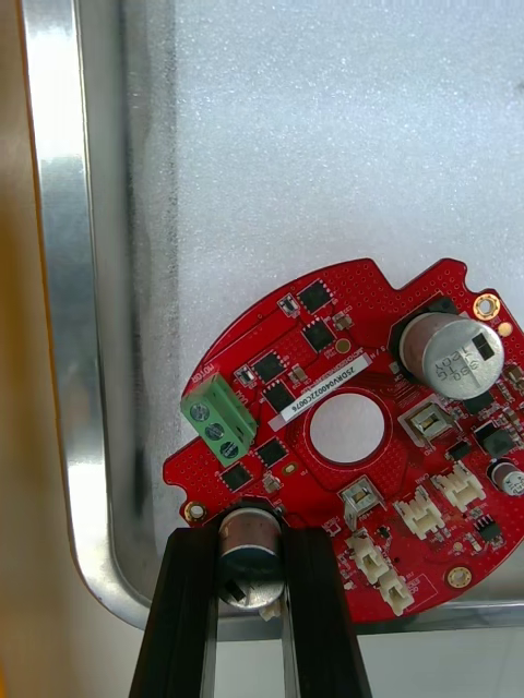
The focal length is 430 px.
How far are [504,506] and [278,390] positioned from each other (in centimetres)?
6.6

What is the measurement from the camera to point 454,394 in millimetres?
92

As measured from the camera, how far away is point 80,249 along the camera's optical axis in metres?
0.097

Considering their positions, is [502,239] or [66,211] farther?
[502,239]

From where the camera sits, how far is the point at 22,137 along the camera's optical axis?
0.117 meters

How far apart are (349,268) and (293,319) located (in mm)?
18

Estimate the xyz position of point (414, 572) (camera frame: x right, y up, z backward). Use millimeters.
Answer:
(43, -61, -111)

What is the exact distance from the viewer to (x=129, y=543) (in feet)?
0.427

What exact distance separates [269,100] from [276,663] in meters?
0.212

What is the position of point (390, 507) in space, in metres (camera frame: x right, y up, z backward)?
(0.035, -0.043, -0.109)

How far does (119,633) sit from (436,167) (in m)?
0.203

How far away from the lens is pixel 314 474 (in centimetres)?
10.8

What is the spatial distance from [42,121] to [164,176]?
36 mm

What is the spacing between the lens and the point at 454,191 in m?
0.126

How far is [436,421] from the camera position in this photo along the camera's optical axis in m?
0.106

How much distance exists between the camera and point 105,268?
105 mm

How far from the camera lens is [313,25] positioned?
0.365 ft

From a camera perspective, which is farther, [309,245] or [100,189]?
[309,245]

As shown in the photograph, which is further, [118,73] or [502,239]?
[502,239]

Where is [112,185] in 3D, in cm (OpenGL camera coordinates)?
(-3.5, 3.8, -10.7)

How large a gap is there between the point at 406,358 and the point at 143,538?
0.100 meters
